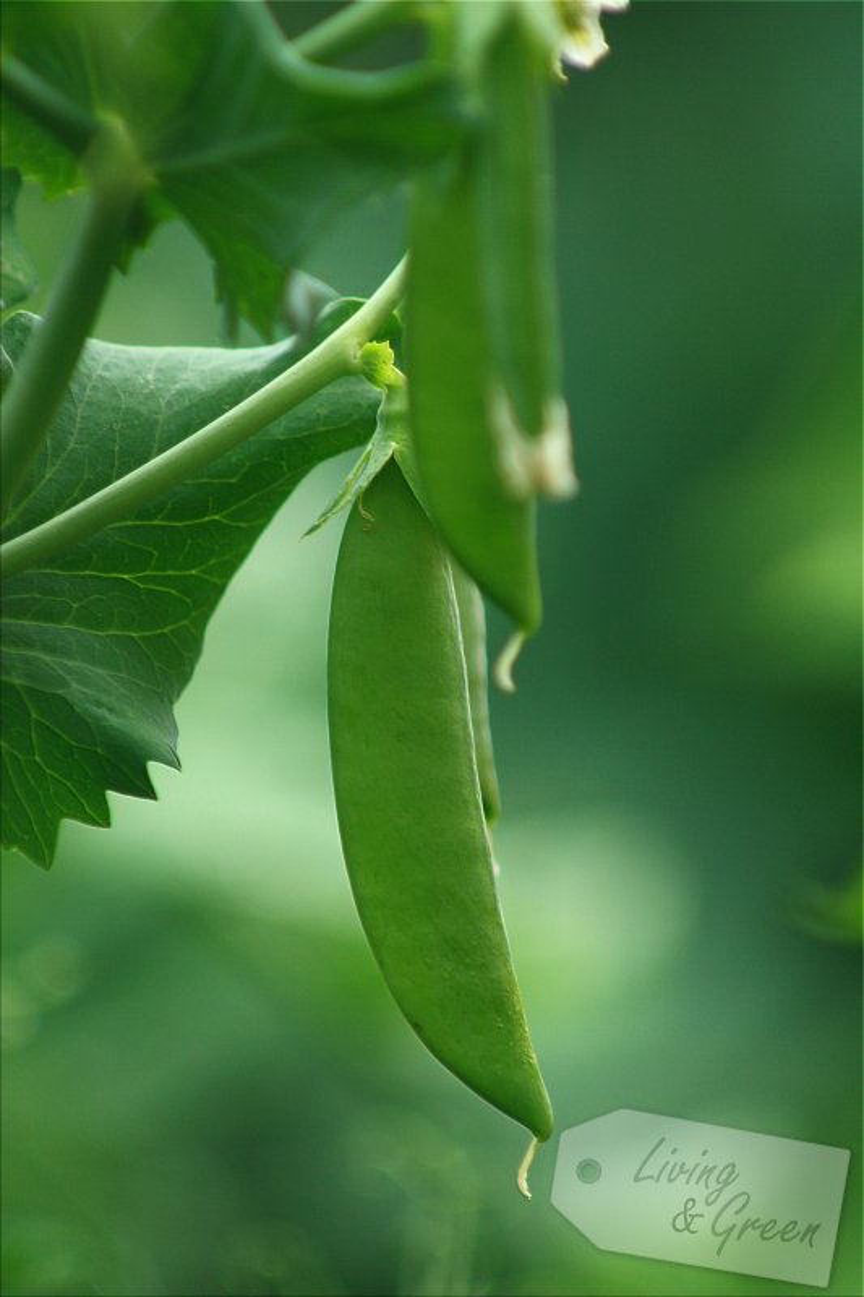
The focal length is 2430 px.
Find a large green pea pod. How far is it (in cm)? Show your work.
Position in the image: (422, 801)
Edge pixels: (368, 490), (538, 1137)
Apparent size = sqrt((538 - 368)^2 + (1137 - 490)^2) = 669 px
True size ≈ 7.5 cm
Depth = focal length * true size / apparent size = 2430 * 7.5 / 669 = 27.2 cm
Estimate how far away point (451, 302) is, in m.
0.219
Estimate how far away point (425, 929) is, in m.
0.273
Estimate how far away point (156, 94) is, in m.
0.236
